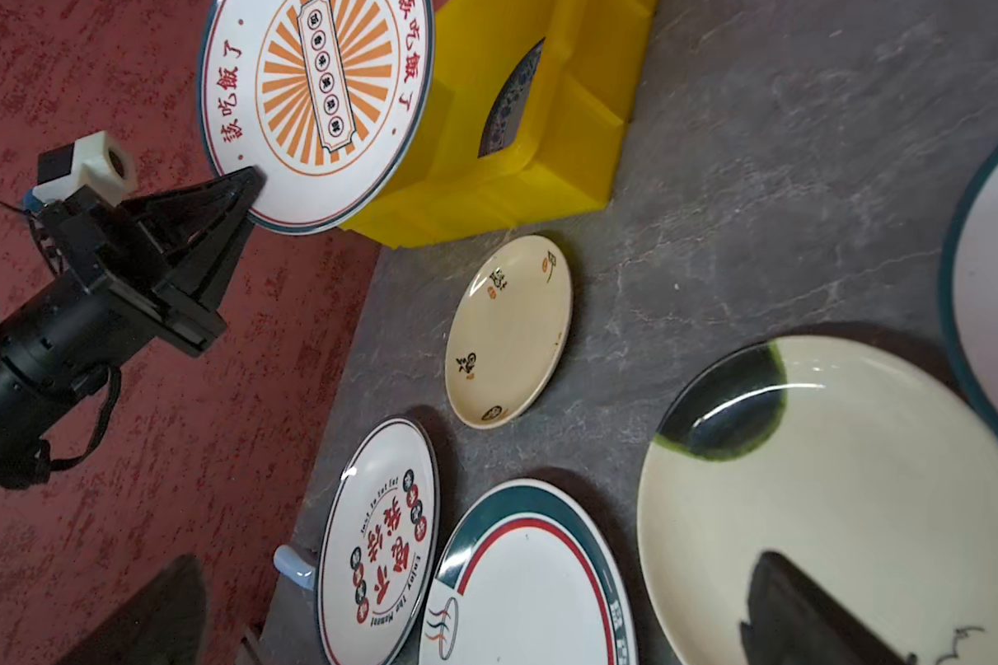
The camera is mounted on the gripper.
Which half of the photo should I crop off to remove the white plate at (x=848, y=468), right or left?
right
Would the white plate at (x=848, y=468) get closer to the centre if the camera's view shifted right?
yes
